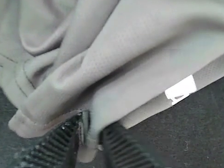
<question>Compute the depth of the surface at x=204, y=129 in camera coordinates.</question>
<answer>approximately 15.5 centimeters</answer>
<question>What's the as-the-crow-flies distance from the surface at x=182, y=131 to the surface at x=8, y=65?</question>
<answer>approximately 13.2 centimeters</answer>
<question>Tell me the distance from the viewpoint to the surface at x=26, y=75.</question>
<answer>approximately 13.9 centimeters</answer>
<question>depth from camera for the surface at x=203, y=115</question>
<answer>approximately 15.0 centimeters</answer>
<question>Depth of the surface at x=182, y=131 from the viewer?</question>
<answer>approximately 15.6 centimeters</answer>
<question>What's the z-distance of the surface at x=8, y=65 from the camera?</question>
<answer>approximately 14.1 centimeters</answer>
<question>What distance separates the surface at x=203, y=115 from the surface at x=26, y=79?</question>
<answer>approximately 12.4 centimeters</answer>
